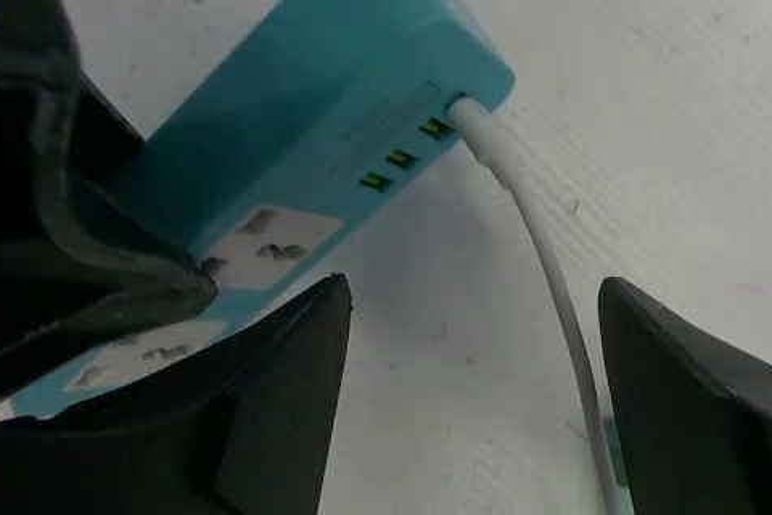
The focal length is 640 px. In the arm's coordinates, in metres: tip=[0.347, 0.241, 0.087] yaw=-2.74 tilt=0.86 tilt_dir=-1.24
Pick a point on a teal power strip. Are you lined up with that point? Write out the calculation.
Teal power strip: pixel (322, 116)
Going straight down, the gripper lands at: (457, 262)
Offset right in the image ≈ -0.032 m
Offset up in the image ≈ 0.039 m
Image right, in the arm's axes = (cos(yaw), sin(yaw)) = (cos(-2.74), sin(-2.74)) = (-0.920, -0.391)
Image up, in the arm's axes = (-sin(yaw), cos(yaw)) = (0.391, -0.920)
Move = offset right * image right + offset up * image up = -0.032 * (-0.920, -0.391) + 0.039 * (0.391, -0.920) = (0.045, -0.023) m
New position = tip + move = (0.347, 0.241) + (0.045, -0.023) = (0.392, 0.218) m
Length of the move = sqrt(0.045^2 + (-0.023)^2) = 0.051 m
Lined up (within 0.02 m)? 0.051 >= 0.02, so no
